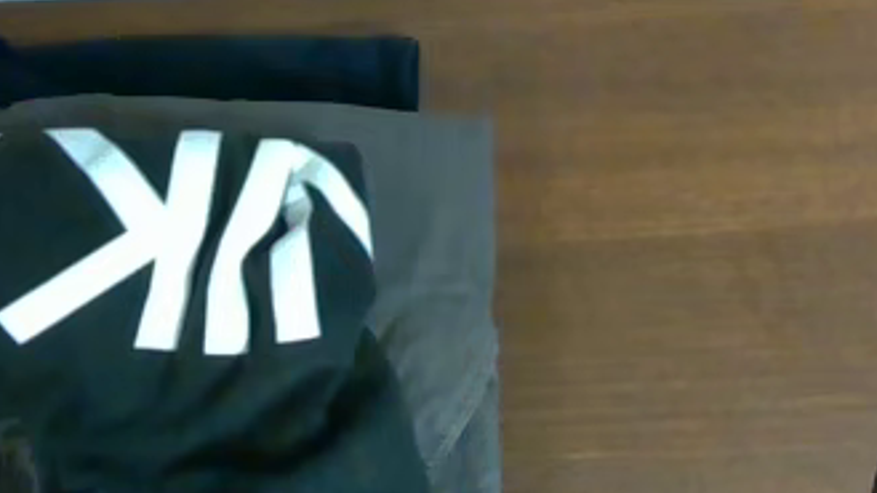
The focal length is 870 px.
Along the gripper's forward direction, how far do the fingertips have left to the cloth at pixel (257,67)? (Unit: centimeters) 33.3 cm from the fingertips.
Ignoring left-right and up-down, how far ahead of the fingers along the approach axis is the black T-shirt at pixel (83,281)? (Unit: centimeters) 16.5 cm from the fingertips.
What lateral offset separates the black T-shirt at pixel (83,281) from the gripper's fingertips? (Unit: centimeters) Just about 12.4 cm left.
does the gripper need to shift left to line up with the cloth at pixel (257,67) yes
